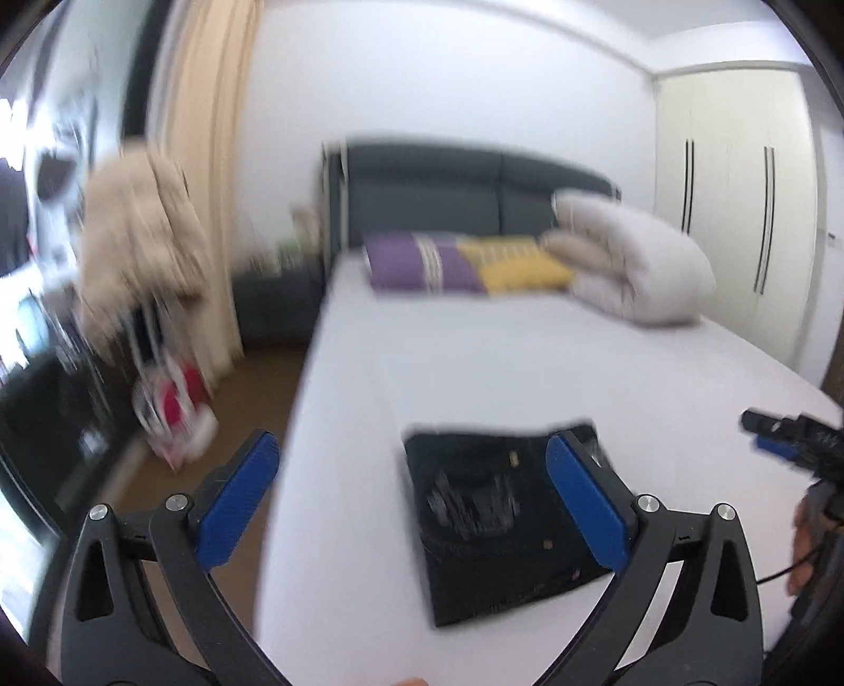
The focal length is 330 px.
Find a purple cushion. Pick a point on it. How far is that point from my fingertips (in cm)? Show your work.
Where the fingertips would meet: at (413, 427), depth ≈ 13.1 cm
Purple cushion: at (402, 260), depth ≈ 138.2 cm
Ahead = object depth − fingertip depth = 138.2 − 13.1 = 125.1 cm
Right of the fingertips ≈ -4.8 cm
Down from the fingertips ≈ -38.4 cm
Straight-line distance = √(ahead² + right² + down²) = √(125.1² + (-4.8)² + (-38.4)²) = 130.9 cm
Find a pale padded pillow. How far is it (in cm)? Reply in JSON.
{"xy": [666, 284], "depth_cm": 99.6}
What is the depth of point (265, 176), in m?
1.778
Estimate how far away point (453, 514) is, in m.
0.386
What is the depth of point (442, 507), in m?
0.395
